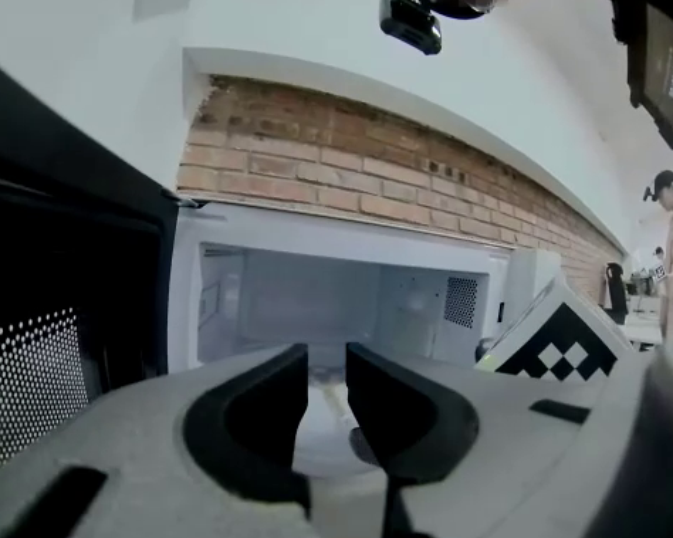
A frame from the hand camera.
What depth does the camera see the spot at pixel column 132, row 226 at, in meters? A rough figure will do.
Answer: 0.07 meters
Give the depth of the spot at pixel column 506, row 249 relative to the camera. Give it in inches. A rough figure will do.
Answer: 8 inches
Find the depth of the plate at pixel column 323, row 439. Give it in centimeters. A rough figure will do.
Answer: 19 centimeters
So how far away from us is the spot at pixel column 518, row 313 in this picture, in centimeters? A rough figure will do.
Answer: 20 centimeters
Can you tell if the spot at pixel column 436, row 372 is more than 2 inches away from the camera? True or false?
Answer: true
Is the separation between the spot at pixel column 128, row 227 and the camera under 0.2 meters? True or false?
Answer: true
